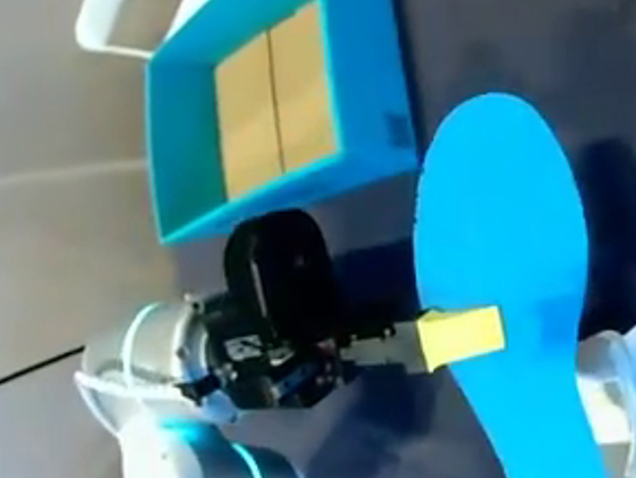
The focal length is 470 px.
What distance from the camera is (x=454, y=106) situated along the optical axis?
49.0cm

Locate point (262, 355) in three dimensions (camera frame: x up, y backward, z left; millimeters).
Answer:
(-62, -252, 32)

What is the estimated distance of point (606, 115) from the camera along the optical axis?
0.379 metres

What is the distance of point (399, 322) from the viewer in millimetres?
220

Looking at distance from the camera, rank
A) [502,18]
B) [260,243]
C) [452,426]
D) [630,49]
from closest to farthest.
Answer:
[260,243], [630,49], [502,18], [452,426]

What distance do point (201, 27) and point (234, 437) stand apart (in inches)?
28.58

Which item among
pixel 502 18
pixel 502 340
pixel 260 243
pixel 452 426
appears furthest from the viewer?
pixel 452 426

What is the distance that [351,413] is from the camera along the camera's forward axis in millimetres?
640

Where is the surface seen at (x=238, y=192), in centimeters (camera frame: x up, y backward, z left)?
(7.6, -74.8, 13.2)

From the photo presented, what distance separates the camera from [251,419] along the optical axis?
0.816 metres

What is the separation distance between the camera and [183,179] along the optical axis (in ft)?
2.335

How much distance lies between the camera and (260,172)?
0.707 meters

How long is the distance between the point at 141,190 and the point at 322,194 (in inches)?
57.42

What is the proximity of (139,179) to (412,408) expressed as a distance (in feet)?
5.333

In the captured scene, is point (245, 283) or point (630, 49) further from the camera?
point (630, 49)

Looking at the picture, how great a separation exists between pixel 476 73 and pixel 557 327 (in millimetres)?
359

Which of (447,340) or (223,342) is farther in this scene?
(223,342)

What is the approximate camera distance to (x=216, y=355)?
0.283 meters

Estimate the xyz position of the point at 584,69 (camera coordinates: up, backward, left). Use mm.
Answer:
(184, -390, -245)

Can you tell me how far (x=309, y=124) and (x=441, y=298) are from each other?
45.3 centimetres

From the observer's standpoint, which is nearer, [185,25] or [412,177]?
[412,177]

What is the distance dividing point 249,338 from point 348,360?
0.061m

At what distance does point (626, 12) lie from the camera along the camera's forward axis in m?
0.354
